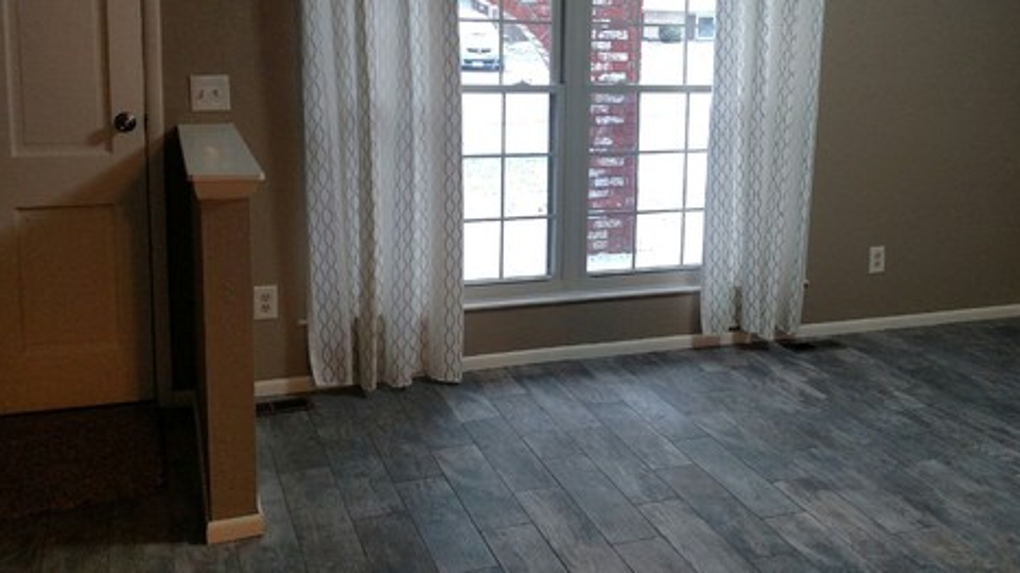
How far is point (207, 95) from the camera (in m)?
3.59
